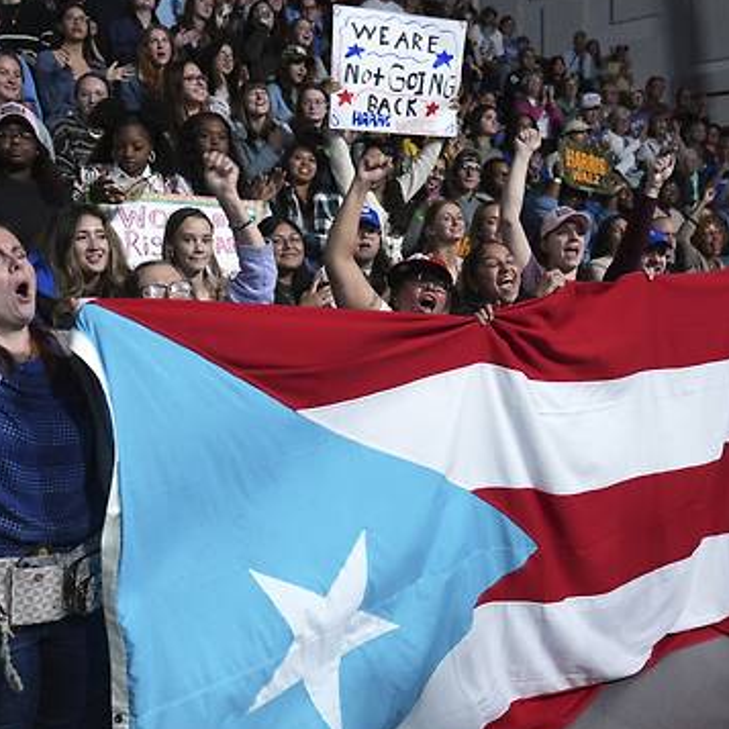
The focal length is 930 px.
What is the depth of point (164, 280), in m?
2.69
